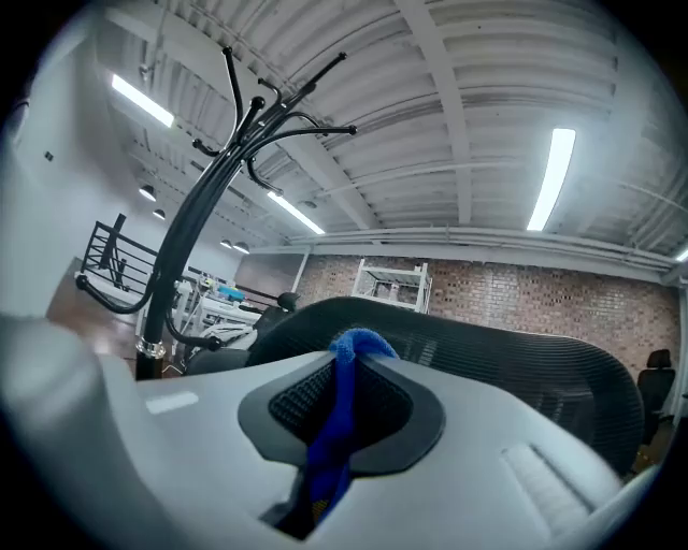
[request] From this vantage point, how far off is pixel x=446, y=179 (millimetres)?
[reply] 1706 millimetres
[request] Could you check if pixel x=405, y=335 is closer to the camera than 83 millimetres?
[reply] No
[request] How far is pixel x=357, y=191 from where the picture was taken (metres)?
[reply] 2.420 metres
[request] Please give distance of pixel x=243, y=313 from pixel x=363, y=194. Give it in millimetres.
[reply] 2432 millimetres
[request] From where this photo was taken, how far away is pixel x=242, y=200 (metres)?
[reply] 3.091 metres
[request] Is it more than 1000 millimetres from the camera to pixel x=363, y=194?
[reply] Yes
